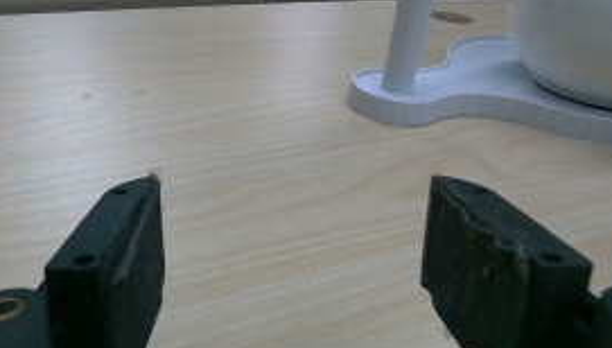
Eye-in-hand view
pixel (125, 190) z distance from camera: 9.1 centimetres
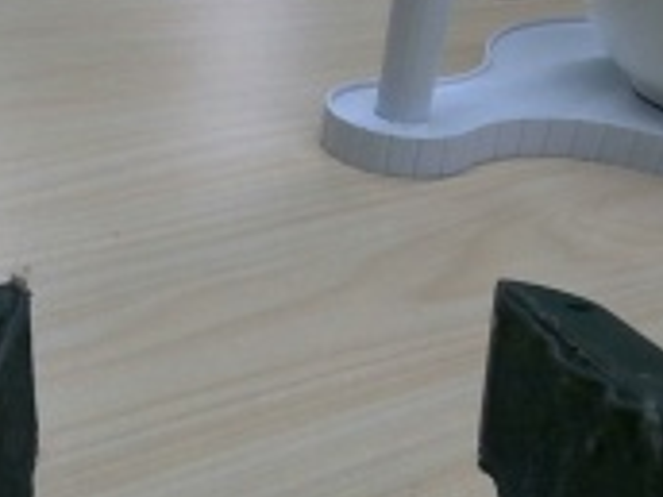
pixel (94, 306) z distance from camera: 21.6 centimetres
